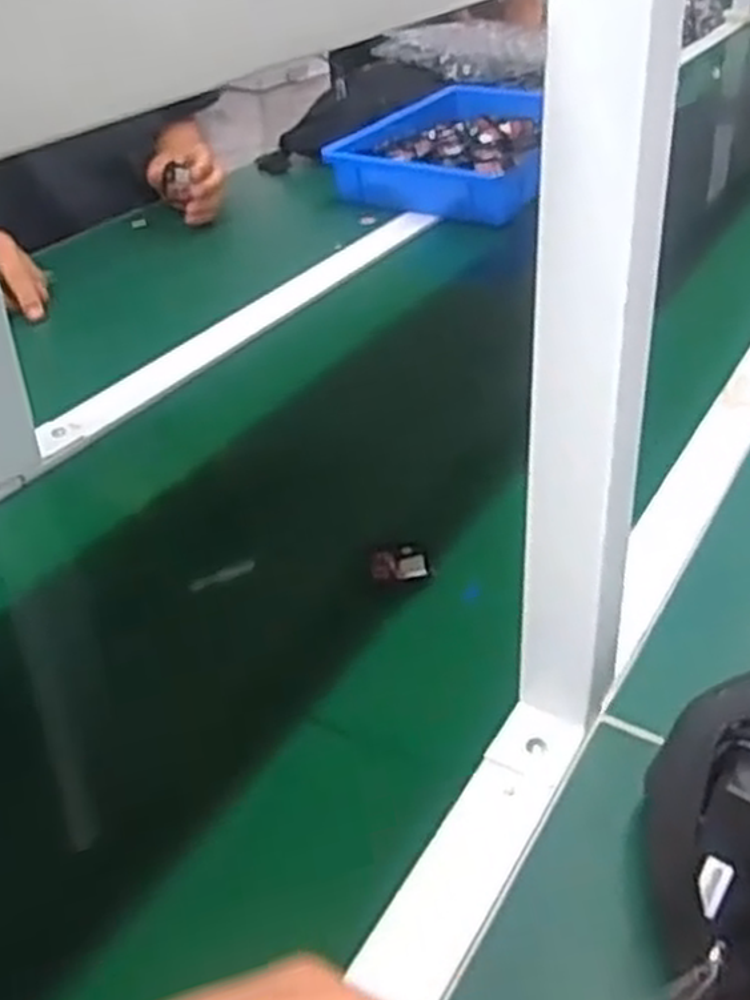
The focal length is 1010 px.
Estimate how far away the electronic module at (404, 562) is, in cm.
63.7
